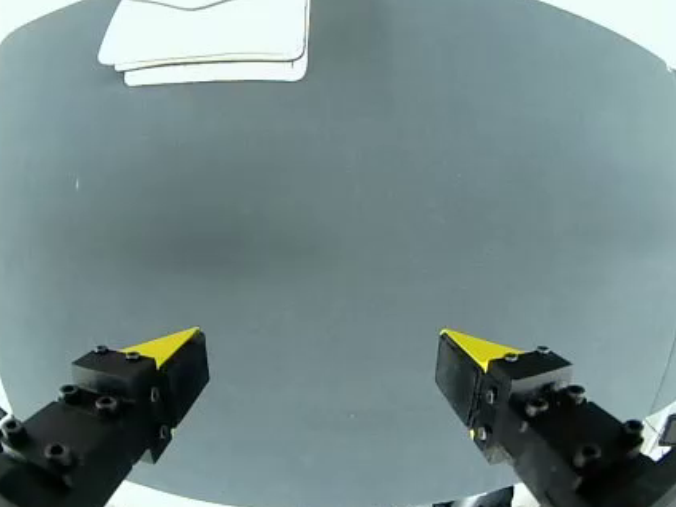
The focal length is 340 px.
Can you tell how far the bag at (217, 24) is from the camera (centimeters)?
The depth is 22.2 centimeters.
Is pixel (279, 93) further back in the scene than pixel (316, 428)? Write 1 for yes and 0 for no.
0
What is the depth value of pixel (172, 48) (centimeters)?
Close to 22.2 centimeters.
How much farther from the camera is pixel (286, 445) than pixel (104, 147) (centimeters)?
5.6 centimeters.
